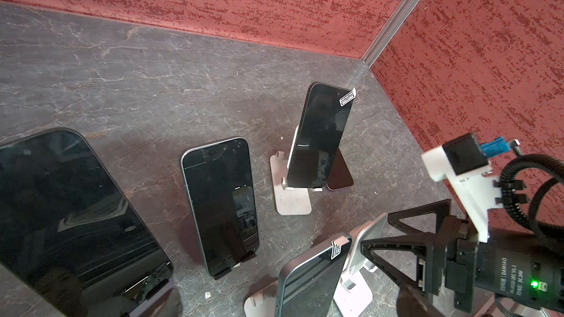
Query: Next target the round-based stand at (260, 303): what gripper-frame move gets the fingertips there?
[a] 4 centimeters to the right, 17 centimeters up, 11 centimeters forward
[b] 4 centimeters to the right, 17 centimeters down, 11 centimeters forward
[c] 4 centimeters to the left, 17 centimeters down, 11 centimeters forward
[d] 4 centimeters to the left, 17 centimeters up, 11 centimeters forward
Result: c
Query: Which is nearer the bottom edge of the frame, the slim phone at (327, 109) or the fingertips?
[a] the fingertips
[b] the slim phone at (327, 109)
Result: a
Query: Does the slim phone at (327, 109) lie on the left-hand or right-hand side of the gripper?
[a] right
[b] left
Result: a
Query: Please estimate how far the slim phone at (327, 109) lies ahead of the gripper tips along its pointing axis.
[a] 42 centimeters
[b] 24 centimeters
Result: b
